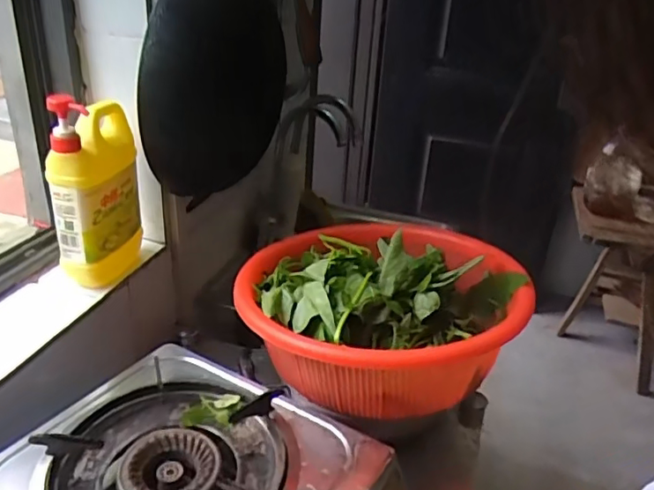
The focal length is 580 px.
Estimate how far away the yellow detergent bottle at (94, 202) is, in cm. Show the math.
Edge pixels: (71, 96), (87, 287)
True span ≈ 25.4 cm
Span in the image = √((87 − 71)² + (287 − 96)²) = 192 px
Distance = focal length × true span ÷ span in the image = 580 × 25.4 ÷ 192 = 76.7 cm
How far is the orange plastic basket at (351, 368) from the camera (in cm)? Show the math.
Edge pixels: (234, 304), (536, 304)
True span ≈ 39.2 cm
Span in the image = 536 − 234 = 302 px
Distance = focal length × true span ÷ span in the image = 580 × 39.2 ÷ 302 = 75.3 cm
